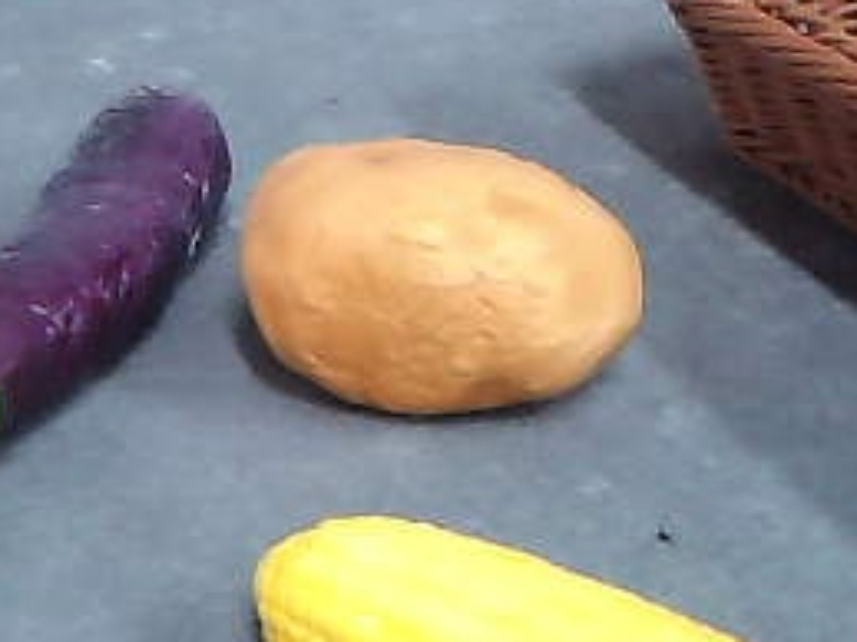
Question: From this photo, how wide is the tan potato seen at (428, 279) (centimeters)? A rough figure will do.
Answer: About 6cm

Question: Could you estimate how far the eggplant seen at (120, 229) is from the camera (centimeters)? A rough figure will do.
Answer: About 37cm

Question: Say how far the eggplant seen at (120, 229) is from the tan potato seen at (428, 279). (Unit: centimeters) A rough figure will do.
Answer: About 9cm

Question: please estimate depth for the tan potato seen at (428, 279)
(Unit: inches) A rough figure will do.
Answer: About 13in

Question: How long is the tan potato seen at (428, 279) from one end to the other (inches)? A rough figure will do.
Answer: About 4in

